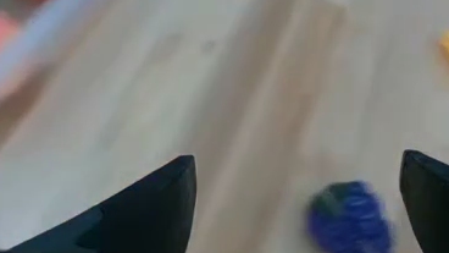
1. Working right-to-left across the frame, which of the tupperware and the grapes near column 350, row 226 gets handled last, the tupperware or the grapes near column 350, row 226? Answer in JSON.
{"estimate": "the tupperware"}
2. If the photo were flipped upside down, which of the grapes near column 350, row 226 or the tupperware would end up nearer the bottom edge? Answer in JSON.
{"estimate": "the tupperware"}
3. If the left and right halves of the photo were swapped, would the tupperware end up in the left half? Answer in JSON.
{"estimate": "no"}
4. Reading the camera's view from left to right, is the gripper reached after the grapes near column 350, row 226? Answer in JSON.
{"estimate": "no"}
5. With a dark bar growing down from the image's top, would the tupperware stay uncovered longer than the grapes near column 350, row 226? Answer in JSON.
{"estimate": "no"}
